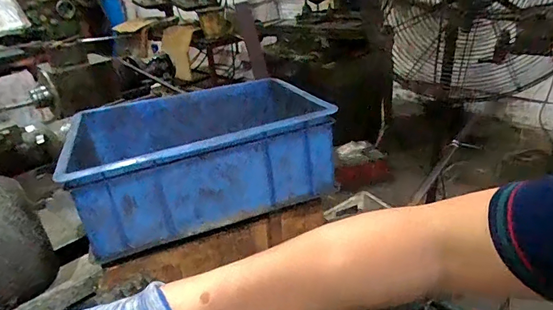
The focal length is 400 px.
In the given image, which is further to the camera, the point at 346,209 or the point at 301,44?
the point at 301,44

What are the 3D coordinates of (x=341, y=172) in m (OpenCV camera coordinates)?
(0.392, 0.105, 2.411)

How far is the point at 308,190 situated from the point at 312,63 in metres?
2.15

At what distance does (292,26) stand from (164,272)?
7.313 feet

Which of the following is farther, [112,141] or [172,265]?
[112,141]

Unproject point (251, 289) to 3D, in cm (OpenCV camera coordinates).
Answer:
(-1.7, 9.2, 27.3)

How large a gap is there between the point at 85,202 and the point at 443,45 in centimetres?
181.7

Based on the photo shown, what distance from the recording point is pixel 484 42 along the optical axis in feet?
6.25

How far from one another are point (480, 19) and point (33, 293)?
149.1 centimetres

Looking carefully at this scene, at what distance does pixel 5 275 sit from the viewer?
52.2 cm

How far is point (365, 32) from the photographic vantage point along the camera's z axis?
2.50 meters

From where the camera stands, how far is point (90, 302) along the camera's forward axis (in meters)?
0.77

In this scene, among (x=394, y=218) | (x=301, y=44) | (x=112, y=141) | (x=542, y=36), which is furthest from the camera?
(x=301, y=44)

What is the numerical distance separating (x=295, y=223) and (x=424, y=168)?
1.99m

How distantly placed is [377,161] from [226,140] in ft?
6.90

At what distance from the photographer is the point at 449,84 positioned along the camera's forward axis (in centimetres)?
233.9

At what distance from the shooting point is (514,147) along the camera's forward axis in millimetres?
2508

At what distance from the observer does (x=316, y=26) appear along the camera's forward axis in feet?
8.15

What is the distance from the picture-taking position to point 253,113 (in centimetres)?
84.4

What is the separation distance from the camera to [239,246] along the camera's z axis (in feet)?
2.08

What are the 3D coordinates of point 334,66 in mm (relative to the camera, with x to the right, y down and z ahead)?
(381, -588, 2625)

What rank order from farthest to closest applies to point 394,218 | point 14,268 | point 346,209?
1. point 346,209
2. point 14,268
3. point 394,218

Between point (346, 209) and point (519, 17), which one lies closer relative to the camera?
point (346, 209)
